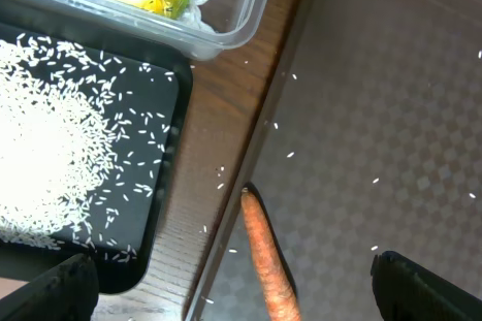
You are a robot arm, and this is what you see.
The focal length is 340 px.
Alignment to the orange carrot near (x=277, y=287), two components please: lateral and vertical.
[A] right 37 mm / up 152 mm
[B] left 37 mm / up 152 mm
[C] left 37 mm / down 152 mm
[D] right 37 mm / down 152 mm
D
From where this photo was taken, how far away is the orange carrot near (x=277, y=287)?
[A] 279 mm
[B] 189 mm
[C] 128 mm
A
